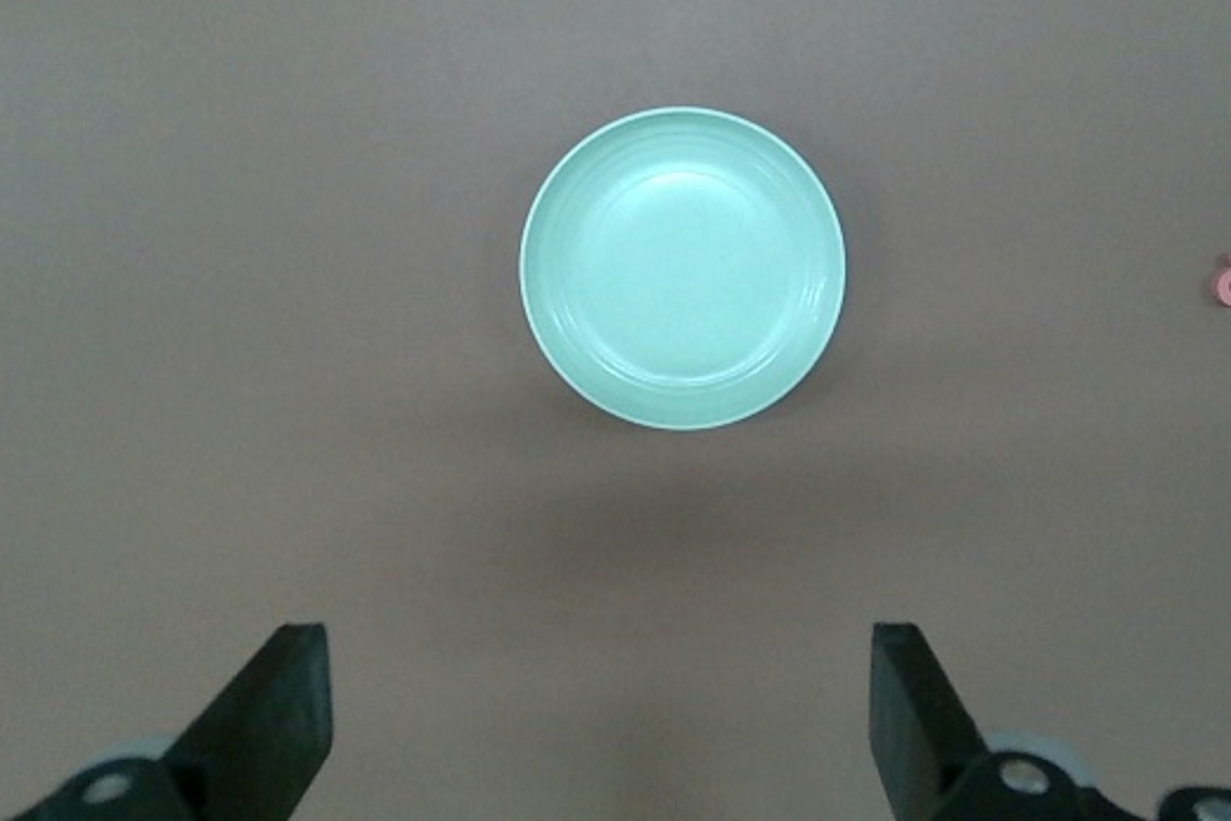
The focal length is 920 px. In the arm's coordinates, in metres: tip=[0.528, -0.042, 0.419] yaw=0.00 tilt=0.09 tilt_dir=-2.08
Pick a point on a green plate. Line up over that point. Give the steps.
Green plate: pixel (682, 237)
Going straight down, the gripper lands at: (675, 282)
Gap right in the picture ~ 0.005 m
Gap up in the picture ~ 0.028 m
Picture right, in the arm's axes = (cos(yaw), sin(yaw)) = (cos(0.00), sin(0.00)) = (1.000, 0.000)
Picture up, in the arm's axes = (-sin(yaw), cos(yaw)) = (0.000, 1.000)
Move = gap right * picture right + gap up * picture up = 0.005 * (1.000, 0.000) + 0.028 * (0.000, 1.000) = (0.005, 0.028) m
Goal = tip + move = (0.528, -0.042) + (0.005, 0.028) = (0.533, -0.014) m
Distance to move = sqrt(0.005**2 + 0.028**2) = 0.028 m
Lined up before moving (within 0.02 m)? 0.028 >= 0.02, so no
